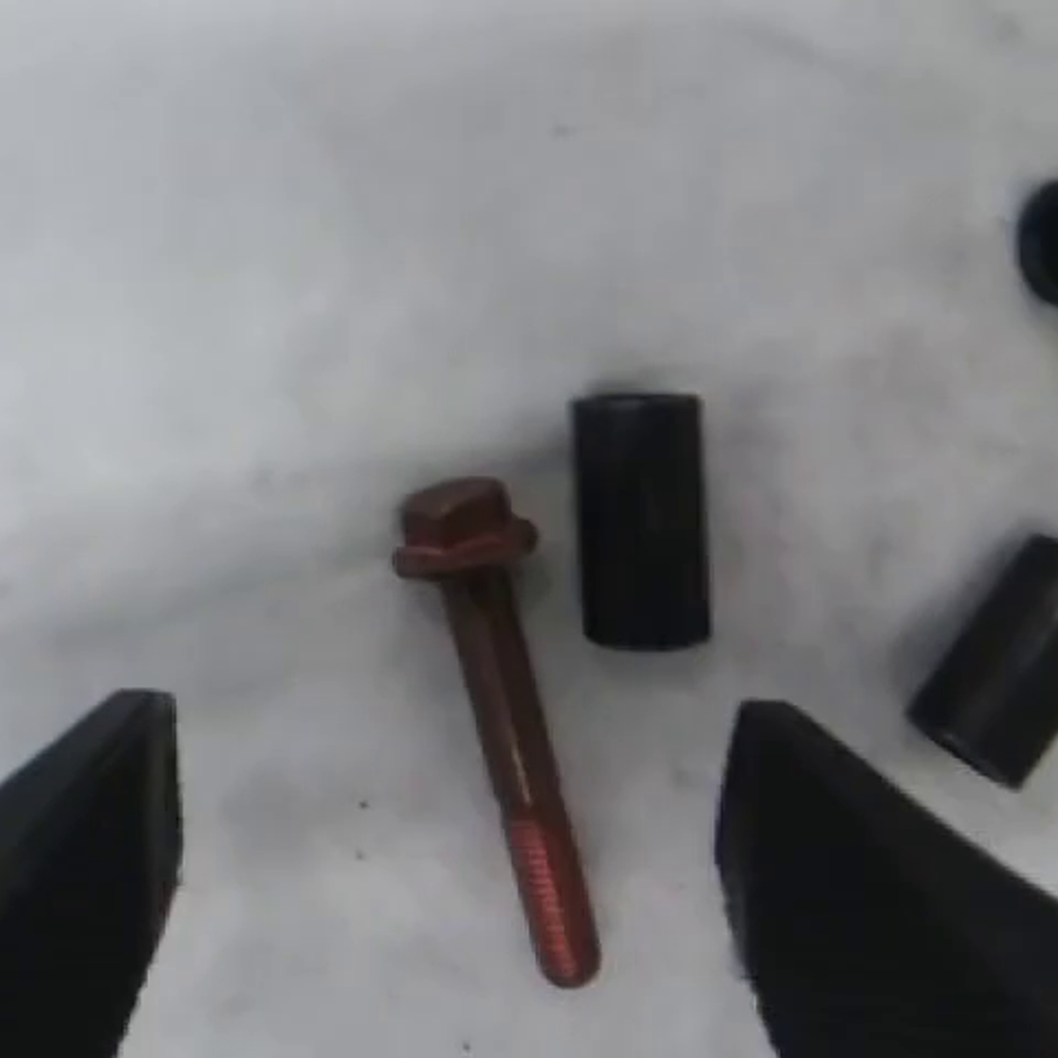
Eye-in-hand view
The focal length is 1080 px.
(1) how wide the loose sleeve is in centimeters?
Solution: Roughly 1.7 centimetres.
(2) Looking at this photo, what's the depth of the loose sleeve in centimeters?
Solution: Somewhere near 14.5 centimetres.
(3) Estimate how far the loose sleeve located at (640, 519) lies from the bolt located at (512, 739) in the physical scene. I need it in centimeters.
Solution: About 3.5 centimetres, straight-line.
